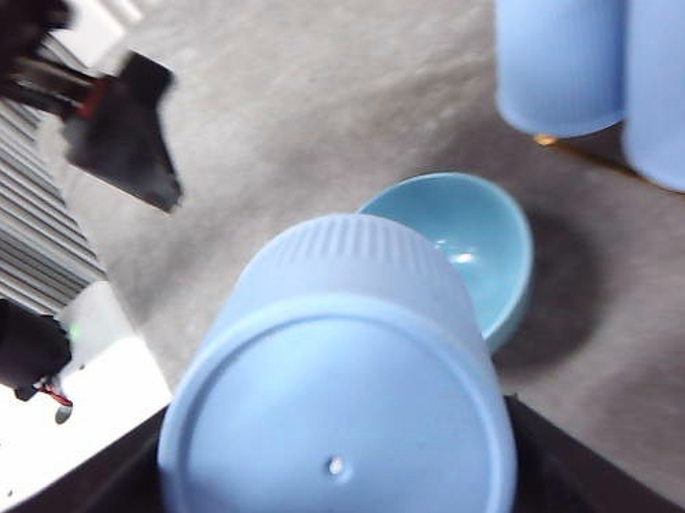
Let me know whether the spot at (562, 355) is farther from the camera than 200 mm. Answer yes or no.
yes
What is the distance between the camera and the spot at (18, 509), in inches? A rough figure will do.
Somewhere near 3 in.
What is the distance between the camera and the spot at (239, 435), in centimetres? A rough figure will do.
Approximately 9 cm.
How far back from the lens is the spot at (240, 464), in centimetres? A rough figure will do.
9 cm.
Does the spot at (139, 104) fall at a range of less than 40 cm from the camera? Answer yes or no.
yes
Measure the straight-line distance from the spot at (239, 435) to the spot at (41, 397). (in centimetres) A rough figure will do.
Close to 48 cm.
